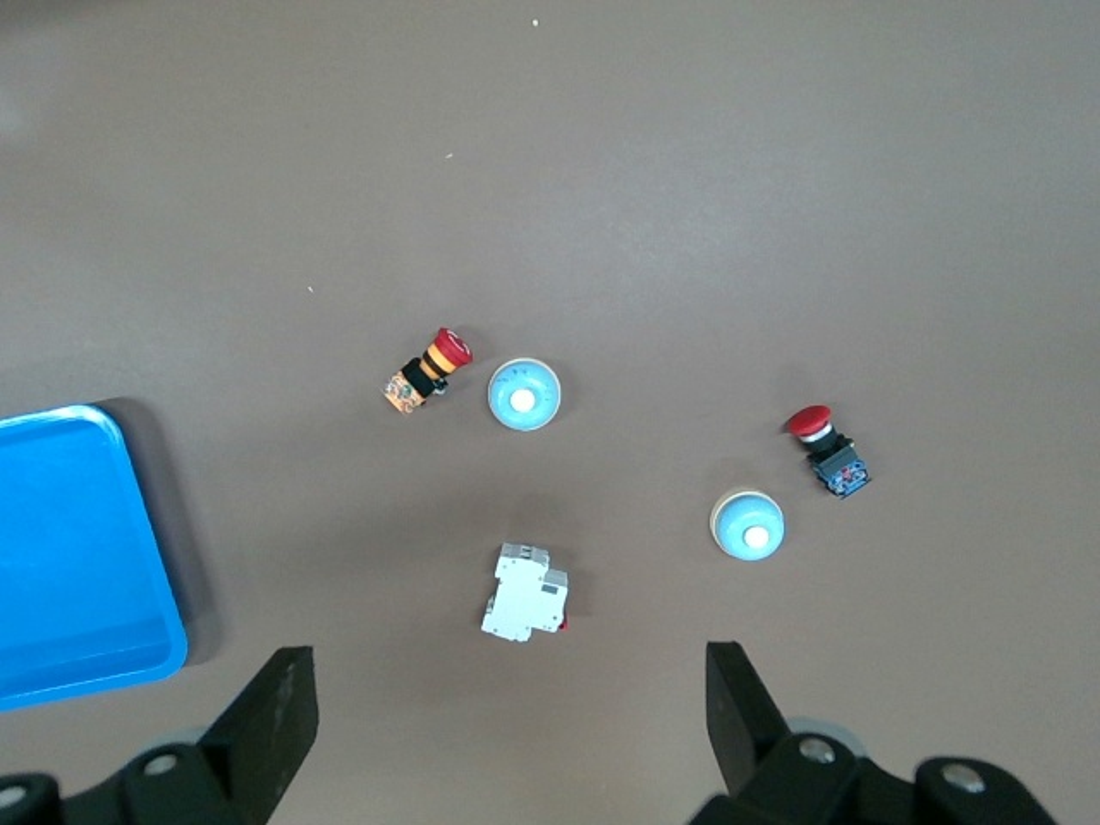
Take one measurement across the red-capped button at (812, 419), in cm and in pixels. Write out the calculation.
Real size: about 3.7 cm
Edge pixels: (792, 433), (830, 408)
Size in the image = sqrt((830 - 792)^2 + (433 - 408)^2) = 45 px
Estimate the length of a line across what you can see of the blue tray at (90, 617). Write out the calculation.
Real size: about 26.6 cm
Edge pixels: (41, 412), (97, 692)
Size in the image = sqrt((97 - 41)^2 + (692 - 412)^2) = 286 px
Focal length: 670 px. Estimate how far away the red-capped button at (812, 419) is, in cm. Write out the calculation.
Distance from the camera = focal length * real size / size in the image = 670 * 3.7 / 45 = 55.1 cm
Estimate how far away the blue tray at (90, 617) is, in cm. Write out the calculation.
Distance from the camera = focal length * real size / size in the image = 670 * 26.6 / 286 = 62.3 cm
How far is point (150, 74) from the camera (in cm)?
55.5
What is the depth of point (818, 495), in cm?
60.3
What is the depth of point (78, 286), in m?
0.58
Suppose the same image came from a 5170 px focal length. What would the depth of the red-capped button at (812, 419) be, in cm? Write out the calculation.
Distance from the camera = focal length * real size / size in the image = 5170 * 3.7 / 45 = 425.1 cm
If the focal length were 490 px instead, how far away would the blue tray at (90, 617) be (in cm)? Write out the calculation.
Distance from the camera = focal length * real size / size in the image = 490 * 26.6 / 286 = 45.6 cm
